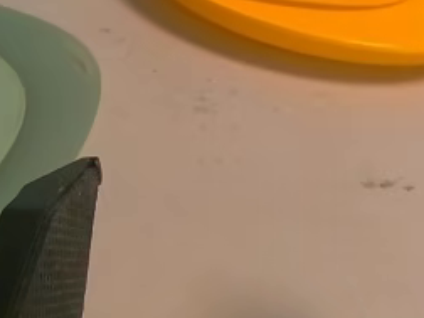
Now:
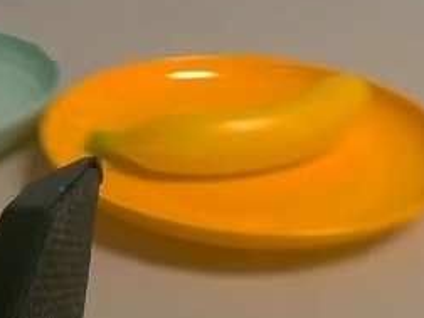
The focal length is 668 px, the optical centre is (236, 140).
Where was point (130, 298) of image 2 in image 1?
[187, 64]
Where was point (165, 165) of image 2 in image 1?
out of view
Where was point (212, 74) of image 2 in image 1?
out of view
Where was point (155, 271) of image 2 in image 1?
[212, 53]
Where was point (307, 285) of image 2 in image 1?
[341, 89]
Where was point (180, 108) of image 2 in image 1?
out of view
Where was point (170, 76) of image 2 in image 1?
out of view
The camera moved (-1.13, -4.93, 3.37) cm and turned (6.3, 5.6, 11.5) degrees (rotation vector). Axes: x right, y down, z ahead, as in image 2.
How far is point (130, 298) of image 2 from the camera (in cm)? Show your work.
Match in image 1: (187, 64)
Lens distortion: small
Without the rotation = (187, 64) rotated by (-6.3, -5.6, -11.5) degrees = (115, 155)
Shift in y = 155 - 298 = -143 px
Pixels from centre = 155 - 140 = 15 px
Depth = (focal length * move down - pixels from centre * move ahead) / shift = (668 * (-4.93) - 15 * 3.37) / (-143) = (-3293.24 - 50.55) / (-143) = -3343.79 / (-143) = 23.4 cm
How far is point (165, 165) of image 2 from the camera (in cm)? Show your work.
Match in image 1: out of view, so can't triangulate
Depth by eye ≈ 29.7 cm
